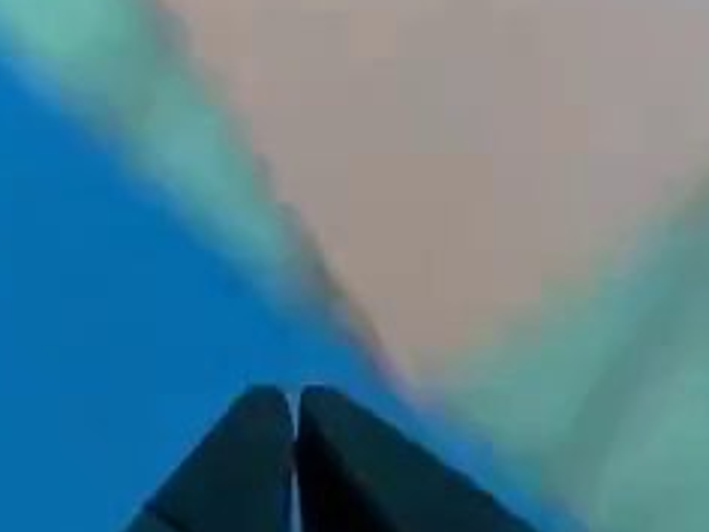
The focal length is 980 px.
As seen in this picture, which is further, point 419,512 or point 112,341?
point 112,341

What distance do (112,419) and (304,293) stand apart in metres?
0.050

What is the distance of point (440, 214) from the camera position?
0.731 feet

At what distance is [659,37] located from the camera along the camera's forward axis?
9.23 inches

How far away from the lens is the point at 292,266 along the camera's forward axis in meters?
0.213

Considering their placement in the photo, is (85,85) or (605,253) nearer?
(85,85)

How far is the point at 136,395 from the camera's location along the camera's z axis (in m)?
0.205

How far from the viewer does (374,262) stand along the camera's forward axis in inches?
8.63

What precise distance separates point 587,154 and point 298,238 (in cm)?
7.0

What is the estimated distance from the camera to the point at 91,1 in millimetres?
195

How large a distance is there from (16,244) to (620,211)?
5.40 inches

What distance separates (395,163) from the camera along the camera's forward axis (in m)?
0.218

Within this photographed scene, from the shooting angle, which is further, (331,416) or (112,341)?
(112,341)

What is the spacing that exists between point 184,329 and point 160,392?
1.5 cm

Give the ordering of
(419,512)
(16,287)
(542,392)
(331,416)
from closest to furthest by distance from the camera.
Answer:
(419,512)
(331,416)
(16,287)
(542,392)

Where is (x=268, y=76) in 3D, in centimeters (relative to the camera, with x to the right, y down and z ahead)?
(-1.9, -4.0, 20.8)

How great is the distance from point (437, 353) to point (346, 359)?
2.1cm

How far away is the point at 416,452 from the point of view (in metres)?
0.088

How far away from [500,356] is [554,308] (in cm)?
1.7

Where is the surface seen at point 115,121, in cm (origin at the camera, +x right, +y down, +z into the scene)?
(-5.0, -3.0, 19.9)

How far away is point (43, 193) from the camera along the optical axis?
7.69 inches

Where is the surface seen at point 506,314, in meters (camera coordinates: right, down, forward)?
(0.034, 0.011, 0.231)

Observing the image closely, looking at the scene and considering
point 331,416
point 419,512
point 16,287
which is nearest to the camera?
point 419,512
